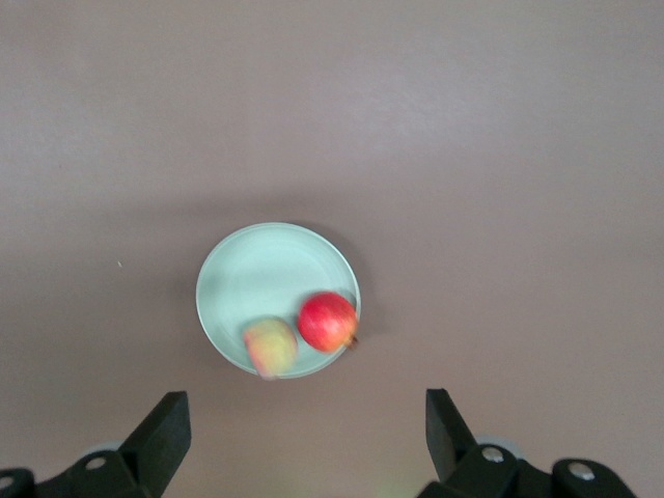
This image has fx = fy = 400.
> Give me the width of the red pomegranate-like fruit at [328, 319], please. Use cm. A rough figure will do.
8 cm wide.
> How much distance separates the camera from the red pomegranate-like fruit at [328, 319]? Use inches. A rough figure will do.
Roughly 20 in.
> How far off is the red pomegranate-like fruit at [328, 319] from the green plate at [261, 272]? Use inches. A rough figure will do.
Estimated: 5 in.
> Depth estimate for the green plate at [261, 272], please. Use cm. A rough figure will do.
57 cm or so.
